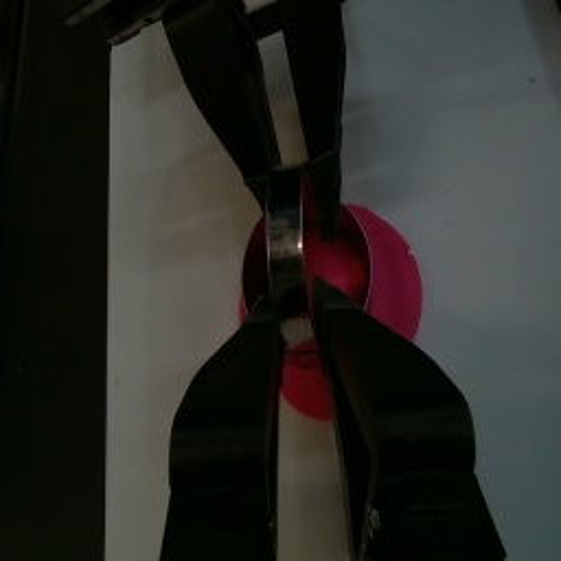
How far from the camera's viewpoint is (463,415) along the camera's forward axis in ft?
0.236

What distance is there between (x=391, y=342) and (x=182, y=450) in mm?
62

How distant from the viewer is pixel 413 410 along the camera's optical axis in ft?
0.239

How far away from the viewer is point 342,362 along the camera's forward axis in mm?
98

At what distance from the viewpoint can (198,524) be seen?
6.6 cm

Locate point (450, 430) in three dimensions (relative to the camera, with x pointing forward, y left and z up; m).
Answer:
(0.071, -0.035, -0.023)

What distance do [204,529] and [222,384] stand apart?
1.01 inches

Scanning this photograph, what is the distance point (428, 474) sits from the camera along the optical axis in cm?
7.0

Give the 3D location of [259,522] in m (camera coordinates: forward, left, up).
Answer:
(0.067, 0.004, -0.036)

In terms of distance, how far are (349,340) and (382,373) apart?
0.019 metres

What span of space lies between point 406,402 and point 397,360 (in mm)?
17

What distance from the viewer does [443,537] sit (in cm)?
6.3

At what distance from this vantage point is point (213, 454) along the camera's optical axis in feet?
0.231

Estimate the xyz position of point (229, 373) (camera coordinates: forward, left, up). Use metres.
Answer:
(0.090, 0.013, -0.018)

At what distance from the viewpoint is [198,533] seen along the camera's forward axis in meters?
0.065

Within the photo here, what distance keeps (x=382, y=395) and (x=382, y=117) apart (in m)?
0.144

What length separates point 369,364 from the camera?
9.1 cm
